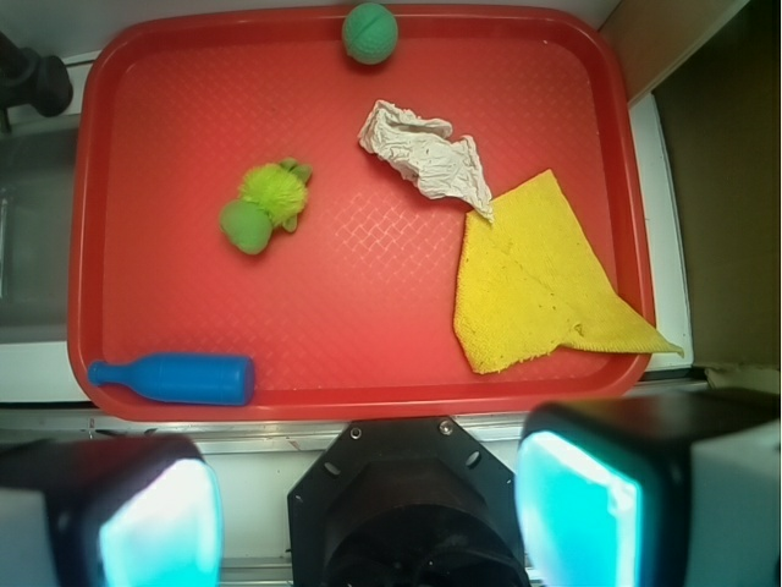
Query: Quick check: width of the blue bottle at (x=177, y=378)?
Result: The blue bottle at (x=177, y=378) is approximately 3.3 centimetres in width.
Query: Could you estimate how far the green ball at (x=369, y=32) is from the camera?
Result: The green ball at (x=369, y=32) sits 28.4 centimetres from the camera.
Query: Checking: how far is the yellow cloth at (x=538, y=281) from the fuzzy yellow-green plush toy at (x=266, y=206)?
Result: From the yellow cloth at (x=538, y=281) to the fuzzy yellow-green plush toy at (x=266, y=206) it is 19.5 centimetres.
